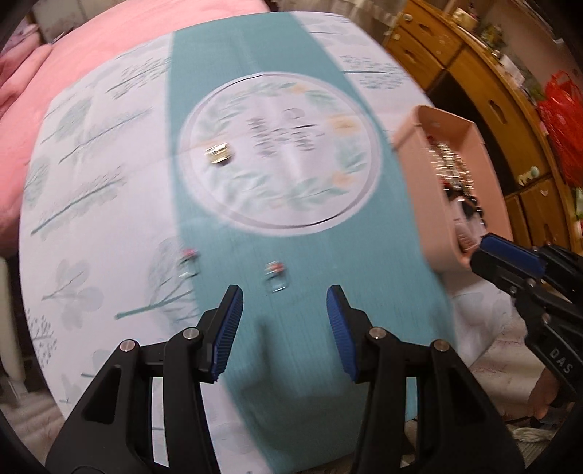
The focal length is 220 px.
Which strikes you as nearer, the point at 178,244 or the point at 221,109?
the point at 178,244

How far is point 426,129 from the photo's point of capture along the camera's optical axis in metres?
0.215

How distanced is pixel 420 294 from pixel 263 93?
0.877 ft

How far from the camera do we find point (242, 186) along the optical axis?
18.9 cm

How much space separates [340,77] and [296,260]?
24.2 centimetres

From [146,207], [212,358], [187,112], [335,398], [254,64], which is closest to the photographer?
[212,358]

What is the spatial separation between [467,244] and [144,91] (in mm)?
412

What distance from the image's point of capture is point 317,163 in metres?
0.202

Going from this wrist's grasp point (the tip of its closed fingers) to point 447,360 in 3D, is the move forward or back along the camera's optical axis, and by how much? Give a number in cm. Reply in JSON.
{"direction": "back", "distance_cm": 7.6}

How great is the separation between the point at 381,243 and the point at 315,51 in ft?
0.933

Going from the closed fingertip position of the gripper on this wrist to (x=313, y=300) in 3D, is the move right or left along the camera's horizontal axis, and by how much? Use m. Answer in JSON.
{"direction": "right", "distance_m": 0.023}

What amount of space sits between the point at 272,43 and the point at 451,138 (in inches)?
11.48

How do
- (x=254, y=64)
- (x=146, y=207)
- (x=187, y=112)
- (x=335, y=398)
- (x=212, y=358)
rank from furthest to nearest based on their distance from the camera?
(x=254, y=64) > (x=187, y=112) > (x=146, y=207) > (x=335, y=398) > (x=212, y=358)

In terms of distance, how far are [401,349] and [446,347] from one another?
0.020 m

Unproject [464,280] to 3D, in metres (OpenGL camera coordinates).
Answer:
(0.202, -0.058, -0.190)

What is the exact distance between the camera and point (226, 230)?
0.178 metres

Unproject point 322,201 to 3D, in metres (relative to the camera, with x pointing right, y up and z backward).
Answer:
(0.032, 0.024, -0.193)

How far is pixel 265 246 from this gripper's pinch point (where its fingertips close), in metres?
0.055

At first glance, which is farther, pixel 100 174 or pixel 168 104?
pixel 168 104

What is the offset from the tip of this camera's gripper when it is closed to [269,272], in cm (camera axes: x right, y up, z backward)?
(-1.3, 0.1, -4.3)

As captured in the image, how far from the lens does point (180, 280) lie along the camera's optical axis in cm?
16.4

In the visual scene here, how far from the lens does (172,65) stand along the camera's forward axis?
224mm

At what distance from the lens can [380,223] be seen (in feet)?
0.636

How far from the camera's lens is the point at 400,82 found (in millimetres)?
259

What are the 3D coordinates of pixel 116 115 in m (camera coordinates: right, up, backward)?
(-0.217, 0.146, -0.197)

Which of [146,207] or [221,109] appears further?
[221,109]

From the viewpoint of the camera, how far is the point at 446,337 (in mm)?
173
